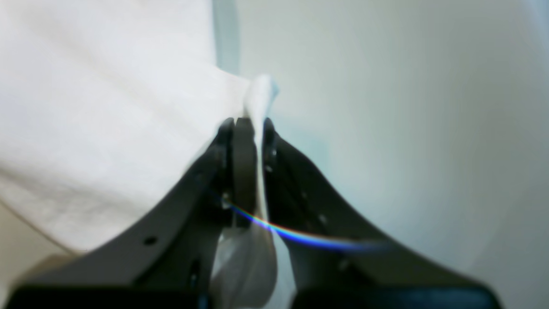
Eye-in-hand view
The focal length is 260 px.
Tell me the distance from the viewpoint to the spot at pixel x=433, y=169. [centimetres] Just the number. 25.6
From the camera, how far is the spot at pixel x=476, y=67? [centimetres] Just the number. 30.9
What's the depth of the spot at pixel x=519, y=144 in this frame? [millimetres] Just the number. 311
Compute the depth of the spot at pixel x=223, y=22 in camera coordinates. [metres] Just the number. 0.185
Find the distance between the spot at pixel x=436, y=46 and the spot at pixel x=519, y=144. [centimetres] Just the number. 15.7
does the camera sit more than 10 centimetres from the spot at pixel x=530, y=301 Yes
